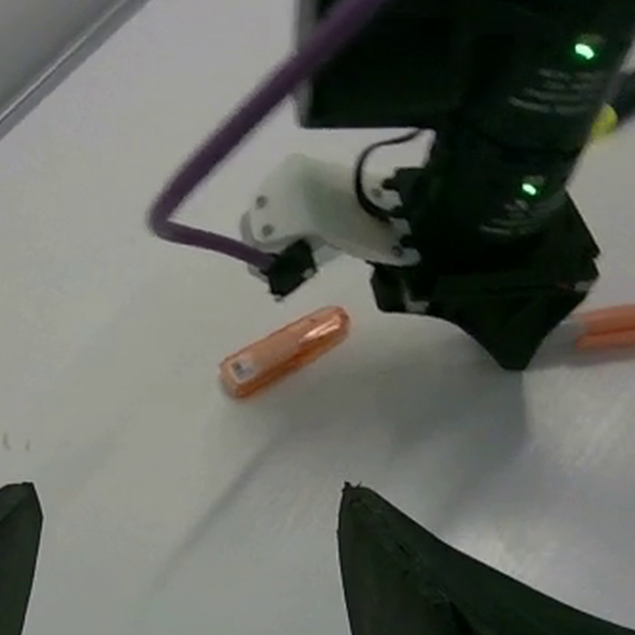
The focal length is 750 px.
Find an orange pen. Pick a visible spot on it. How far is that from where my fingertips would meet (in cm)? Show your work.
Where the fingertips would meet: pixel (181, 507), depth ~ 14.9 cm
Orange pen: pixel (287, 350), depth ~ 45.1 cm
Forward = object depth - fingertip depth = 45.1 - 14.9 = 30.2 cm
Right of the fingertips ~ 5.0 cm
Down from the fingertips ~ -5.6 cm
Straight-line distance = sqrt(forward**2 + right**2 + down**2) = sqrt(30.2**2 + 5.0**2 + (-5.6)**2) = 31.1 cm
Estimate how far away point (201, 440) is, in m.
0.449
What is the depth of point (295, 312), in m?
0.475
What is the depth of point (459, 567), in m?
0.100
